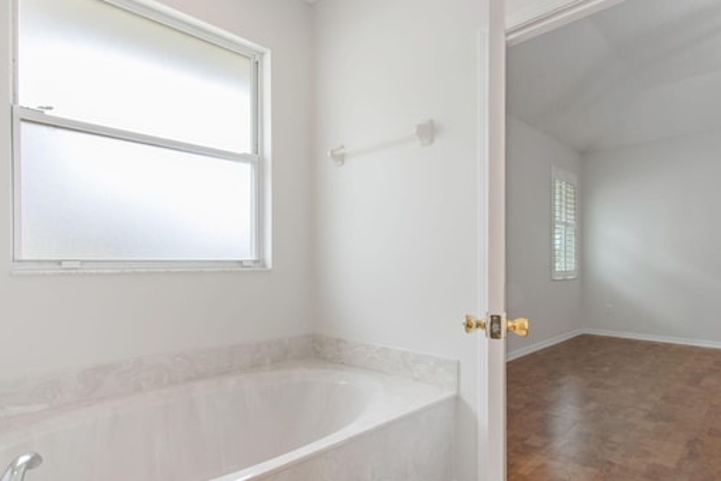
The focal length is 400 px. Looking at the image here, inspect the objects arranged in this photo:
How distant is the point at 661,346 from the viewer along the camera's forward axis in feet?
16.2

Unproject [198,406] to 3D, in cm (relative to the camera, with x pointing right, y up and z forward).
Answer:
(-76, -78, 183)

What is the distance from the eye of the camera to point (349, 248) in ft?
7.66

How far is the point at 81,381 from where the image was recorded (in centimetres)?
164

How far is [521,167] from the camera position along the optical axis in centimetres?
460

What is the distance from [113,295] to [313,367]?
107 cm

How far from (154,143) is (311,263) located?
1.09 metres

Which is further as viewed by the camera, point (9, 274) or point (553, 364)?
point (553, 364)

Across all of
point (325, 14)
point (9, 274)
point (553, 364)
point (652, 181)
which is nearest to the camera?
point (9, 274)

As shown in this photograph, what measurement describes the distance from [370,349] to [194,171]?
53.5 inches

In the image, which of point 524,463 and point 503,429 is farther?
point 524,463

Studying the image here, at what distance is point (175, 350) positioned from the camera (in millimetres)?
1922

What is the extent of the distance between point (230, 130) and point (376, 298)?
4.15 ft

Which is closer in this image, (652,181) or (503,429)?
(503,429)

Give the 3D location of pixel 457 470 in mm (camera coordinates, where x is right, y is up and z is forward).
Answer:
(440, -1043, 1774)

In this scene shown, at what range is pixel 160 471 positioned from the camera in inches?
65.1

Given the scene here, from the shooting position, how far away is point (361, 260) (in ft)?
7.41

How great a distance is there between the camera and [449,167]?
6.18 ft

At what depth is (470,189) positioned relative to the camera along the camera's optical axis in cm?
180

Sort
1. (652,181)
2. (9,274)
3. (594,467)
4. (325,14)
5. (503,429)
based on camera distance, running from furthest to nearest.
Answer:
(652,181)
(325,14)
(594,467)
(9,274)
(503,429)

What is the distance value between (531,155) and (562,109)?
574 mm

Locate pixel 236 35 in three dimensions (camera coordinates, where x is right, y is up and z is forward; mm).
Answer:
(-681, 1117, 2236)

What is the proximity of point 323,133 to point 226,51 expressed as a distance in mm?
697
